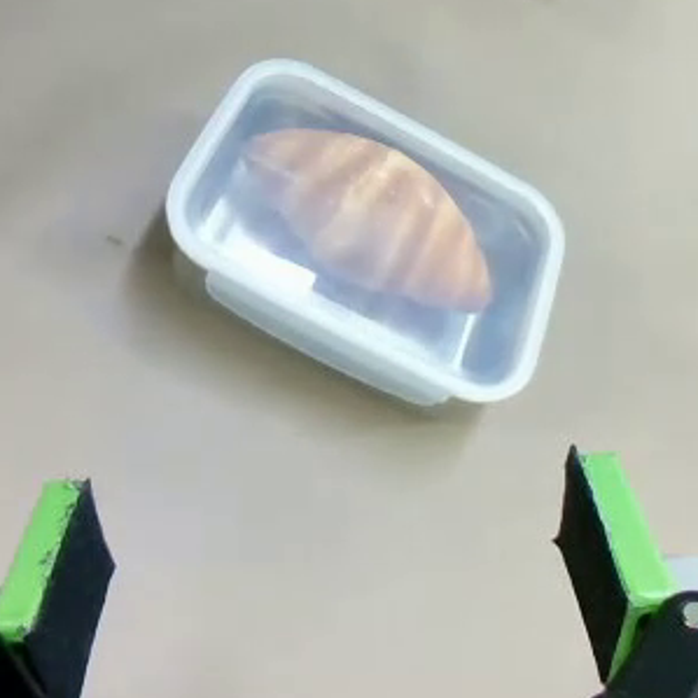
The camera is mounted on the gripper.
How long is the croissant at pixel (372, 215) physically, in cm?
roughly 13.9 cm
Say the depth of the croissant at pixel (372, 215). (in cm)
roughly 42.0 cm
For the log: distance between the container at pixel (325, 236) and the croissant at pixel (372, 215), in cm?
roughly 2.5 cm
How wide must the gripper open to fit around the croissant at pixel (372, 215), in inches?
roughly 2.8 in
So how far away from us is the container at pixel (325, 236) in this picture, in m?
roughly 0.420 m
